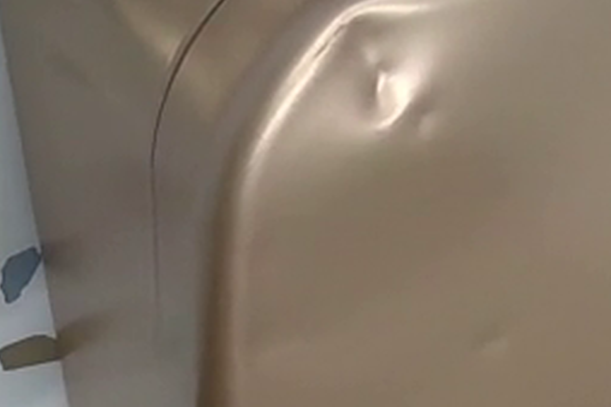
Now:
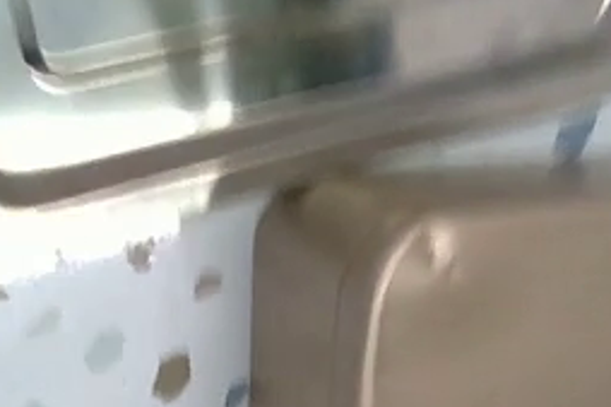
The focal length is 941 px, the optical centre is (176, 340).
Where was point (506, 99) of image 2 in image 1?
out of view
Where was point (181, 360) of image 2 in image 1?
out of view
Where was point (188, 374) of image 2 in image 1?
out of view
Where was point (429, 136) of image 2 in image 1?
out of view
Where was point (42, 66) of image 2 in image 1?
out of view
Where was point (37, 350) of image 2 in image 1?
out of view
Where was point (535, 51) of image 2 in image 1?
out of view
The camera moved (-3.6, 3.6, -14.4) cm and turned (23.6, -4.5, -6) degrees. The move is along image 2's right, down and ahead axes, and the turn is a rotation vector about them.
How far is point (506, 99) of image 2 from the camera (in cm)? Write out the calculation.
In image 1: out of view, so can't triangulate
Depth ~ 29.8 cm
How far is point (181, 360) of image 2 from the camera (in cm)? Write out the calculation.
In image 1: out of view, so can't triangulate
Depth ~ 29.5 cm
